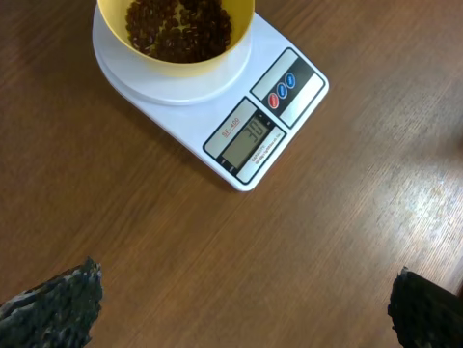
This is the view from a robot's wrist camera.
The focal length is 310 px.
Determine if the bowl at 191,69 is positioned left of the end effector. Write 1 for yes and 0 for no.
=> 1
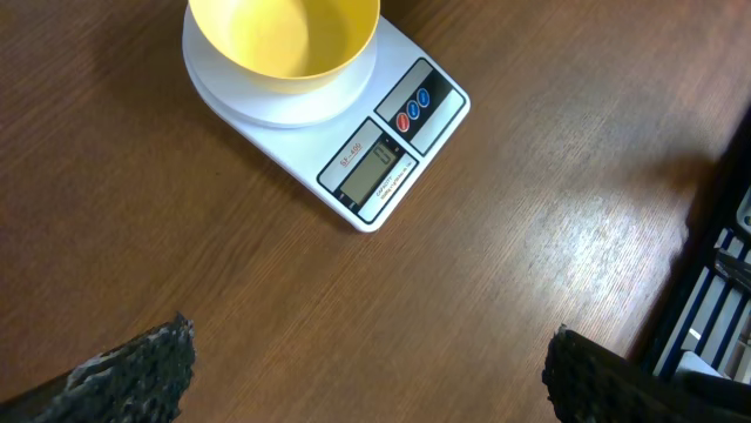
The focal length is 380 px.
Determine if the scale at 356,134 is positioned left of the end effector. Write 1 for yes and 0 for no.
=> 1
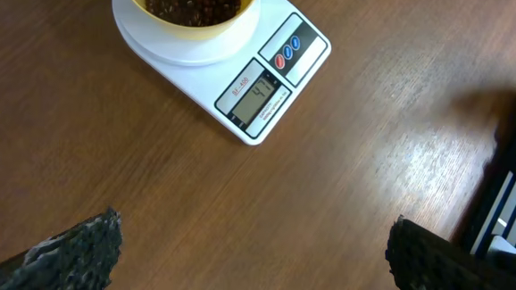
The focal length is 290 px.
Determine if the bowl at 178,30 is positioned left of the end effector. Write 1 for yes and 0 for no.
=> 1
